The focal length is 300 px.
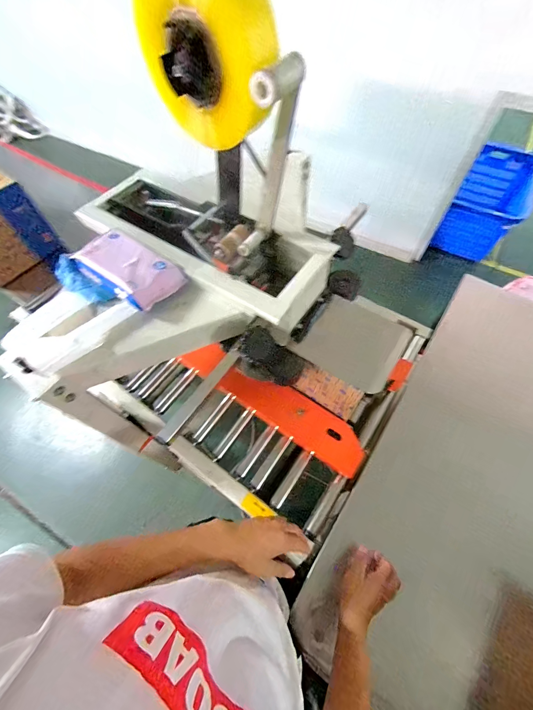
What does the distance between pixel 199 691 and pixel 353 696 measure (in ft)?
1.026

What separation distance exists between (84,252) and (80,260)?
0.122 feet

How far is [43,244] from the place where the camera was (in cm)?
109.6

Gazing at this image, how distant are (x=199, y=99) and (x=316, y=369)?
1.462 ft

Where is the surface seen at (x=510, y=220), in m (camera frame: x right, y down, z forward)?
(1.367, -0.753, 1.684)

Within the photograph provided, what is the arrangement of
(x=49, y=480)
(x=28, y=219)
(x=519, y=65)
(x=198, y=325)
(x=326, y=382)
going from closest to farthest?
(x=198, y=325)
(x=326, y=382)
(x=28, y=219)
(x=49, y=480)
(x=519, y=65)

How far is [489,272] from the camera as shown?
177.0cm

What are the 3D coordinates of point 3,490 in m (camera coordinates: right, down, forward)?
(-1.121, 0.579, 1.281)

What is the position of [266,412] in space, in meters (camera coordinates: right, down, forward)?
(0.001, 0.151, 0.785)

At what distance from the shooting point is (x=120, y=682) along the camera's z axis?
20.4cm

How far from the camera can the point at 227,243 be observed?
1.784 ft

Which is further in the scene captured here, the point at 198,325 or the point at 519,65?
the point at 519,65

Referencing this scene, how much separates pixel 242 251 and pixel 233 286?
6.5 centimetres

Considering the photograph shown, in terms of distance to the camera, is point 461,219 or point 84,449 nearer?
point 84,449

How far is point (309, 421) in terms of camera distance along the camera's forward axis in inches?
28.40

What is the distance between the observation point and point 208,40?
0.318 meters

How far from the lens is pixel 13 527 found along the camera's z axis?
1271 mm

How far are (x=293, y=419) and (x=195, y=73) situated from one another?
648 mm

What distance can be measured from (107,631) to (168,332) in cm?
38.7

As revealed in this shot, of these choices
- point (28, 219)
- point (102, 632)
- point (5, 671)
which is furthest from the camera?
point (28, 219)

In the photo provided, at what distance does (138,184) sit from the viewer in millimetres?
674

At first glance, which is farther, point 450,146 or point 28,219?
point 450,146

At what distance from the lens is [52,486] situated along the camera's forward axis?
133.4 centimetres
